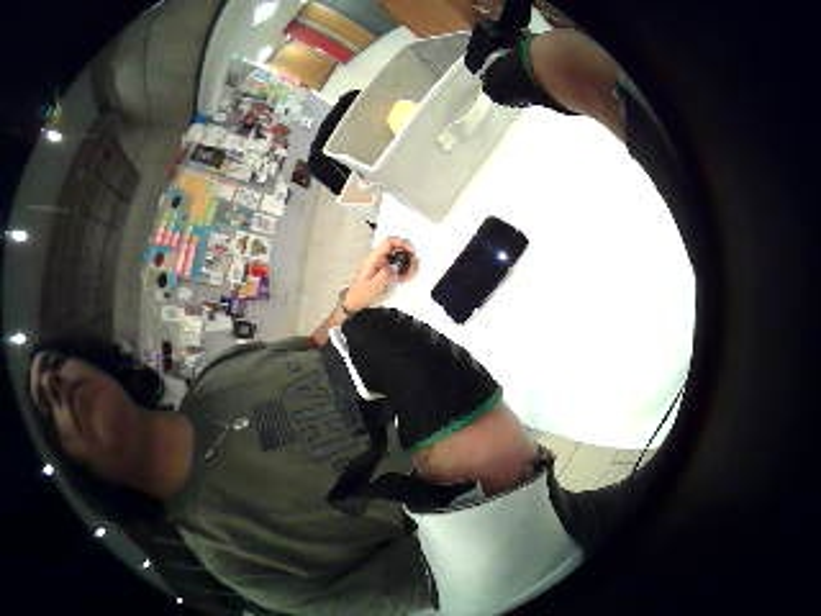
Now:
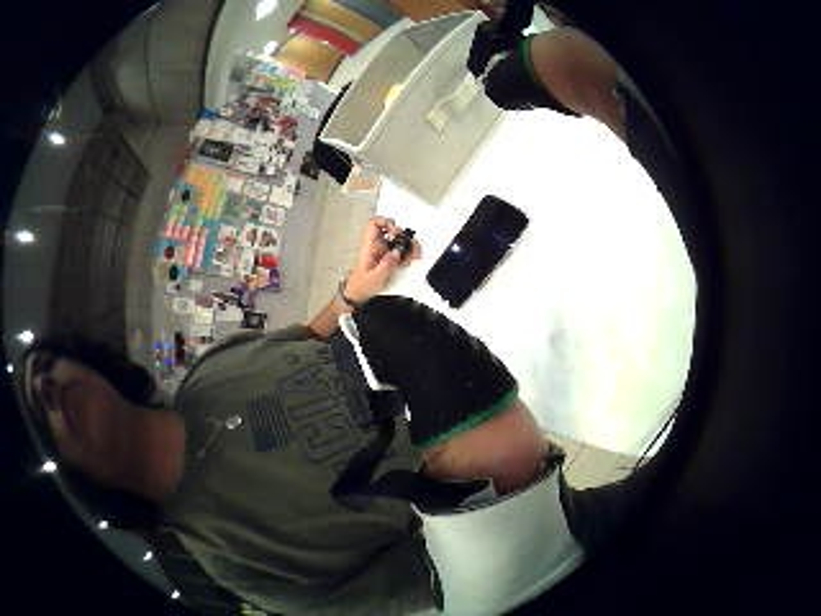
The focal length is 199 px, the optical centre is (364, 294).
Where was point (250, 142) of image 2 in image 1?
[242, 149]
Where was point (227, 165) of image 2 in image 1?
[218, 171]
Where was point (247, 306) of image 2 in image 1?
[237, 315]
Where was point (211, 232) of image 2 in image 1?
[201, 239]
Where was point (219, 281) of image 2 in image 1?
[208, 289]
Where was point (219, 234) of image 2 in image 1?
[209, 242]
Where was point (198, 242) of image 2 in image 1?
[188, 249]
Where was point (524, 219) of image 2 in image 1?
[524, 240]
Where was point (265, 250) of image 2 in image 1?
[255, 258]
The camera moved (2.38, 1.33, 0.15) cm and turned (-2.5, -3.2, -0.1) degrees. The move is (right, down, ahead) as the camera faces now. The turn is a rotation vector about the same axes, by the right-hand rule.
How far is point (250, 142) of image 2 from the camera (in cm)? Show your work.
Match in image 1: (242, 149)
Lens distortion: too large to triangulate
Estimated depth: about 189.2 cm
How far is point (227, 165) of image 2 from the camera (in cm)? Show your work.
Match in image 1: (218, 171)
Lens distortion: too large to triangulate
Estimated depth: about 176.7 cm
